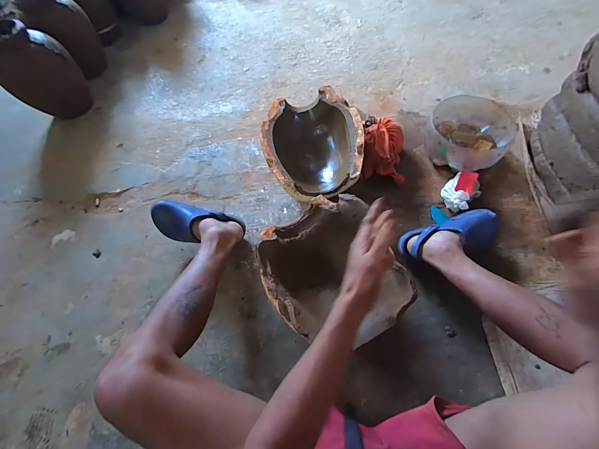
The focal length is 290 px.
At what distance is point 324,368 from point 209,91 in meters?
1.162

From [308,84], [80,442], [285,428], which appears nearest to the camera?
[285,428]

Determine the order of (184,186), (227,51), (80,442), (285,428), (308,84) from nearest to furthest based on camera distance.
(285,428), (80,442), (184,186), (308,84), (227,51)

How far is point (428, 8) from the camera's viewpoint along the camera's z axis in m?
1.357

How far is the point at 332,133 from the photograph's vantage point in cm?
94.2

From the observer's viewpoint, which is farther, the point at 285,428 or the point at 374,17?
the point at 374,17

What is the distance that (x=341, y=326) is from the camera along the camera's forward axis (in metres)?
0.398

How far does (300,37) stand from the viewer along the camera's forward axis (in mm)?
1319

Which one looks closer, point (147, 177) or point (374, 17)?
point (147, 177)

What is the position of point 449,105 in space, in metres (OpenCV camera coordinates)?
(0.514, -0.408, 0.993)

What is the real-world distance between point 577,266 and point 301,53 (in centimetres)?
126.5

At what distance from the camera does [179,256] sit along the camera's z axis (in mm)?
851

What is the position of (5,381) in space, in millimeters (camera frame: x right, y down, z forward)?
(-721, 385, 712)

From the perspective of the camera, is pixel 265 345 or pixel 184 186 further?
pixel 184 186

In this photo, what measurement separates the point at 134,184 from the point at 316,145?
63.7 cm

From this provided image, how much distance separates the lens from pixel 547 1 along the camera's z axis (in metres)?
1.332

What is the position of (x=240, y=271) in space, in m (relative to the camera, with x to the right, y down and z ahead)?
(-0.165, 0.134, 0.815)

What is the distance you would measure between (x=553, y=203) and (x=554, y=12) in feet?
3.580

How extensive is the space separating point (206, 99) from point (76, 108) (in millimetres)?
489

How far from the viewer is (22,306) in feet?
2.613

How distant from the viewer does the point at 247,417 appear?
0.494 m

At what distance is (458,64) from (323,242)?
98.9 centimetres

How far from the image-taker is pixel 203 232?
755 millimetres
